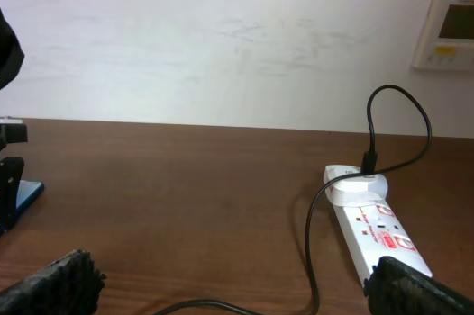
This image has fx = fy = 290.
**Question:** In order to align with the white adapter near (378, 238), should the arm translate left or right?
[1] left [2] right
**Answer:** 2

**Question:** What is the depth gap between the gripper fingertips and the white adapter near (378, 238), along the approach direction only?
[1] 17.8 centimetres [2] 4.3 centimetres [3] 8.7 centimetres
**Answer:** 1

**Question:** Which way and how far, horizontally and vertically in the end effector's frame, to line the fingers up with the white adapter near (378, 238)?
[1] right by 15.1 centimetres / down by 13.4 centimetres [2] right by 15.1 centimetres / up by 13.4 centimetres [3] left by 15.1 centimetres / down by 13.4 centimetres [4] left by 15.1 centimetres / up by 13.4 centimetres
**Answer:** 1

